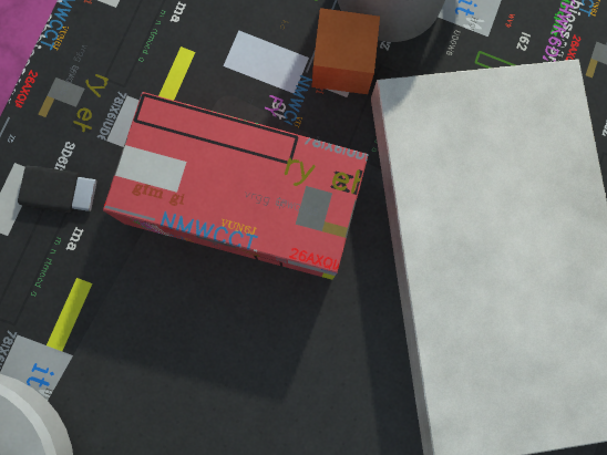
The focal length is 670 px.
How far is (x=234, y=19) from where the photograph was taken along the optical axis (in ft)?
1.540

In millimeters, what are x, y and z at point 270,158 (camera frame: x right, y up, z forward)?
(-19, 41, 400)

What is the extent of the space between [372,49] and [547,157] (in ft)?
0.431

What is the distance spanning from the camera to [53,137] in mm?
455

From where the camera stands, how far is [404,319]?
17.00 inches

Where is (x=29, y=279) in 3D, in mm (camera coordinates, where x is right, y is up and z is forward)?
(-173, -33, 441)

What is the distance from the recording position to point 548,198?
414mm

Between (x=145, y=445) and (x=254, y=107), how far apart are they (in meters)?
0.228

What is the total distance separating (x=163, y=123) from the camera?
1.320ft

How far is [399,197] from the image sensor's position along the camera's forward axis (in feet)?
1.353

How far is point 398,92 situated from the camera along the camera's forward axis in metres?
0.423

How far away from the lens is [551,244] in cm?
40.9

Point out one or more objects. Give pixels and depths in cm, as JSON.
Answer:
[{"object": "box", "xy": [506, 264], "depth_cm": 40.7}, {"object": "plug", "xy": [55, 189], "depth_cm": 44.1}, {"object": "block", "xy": [345, 51], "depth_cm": 42.6}]
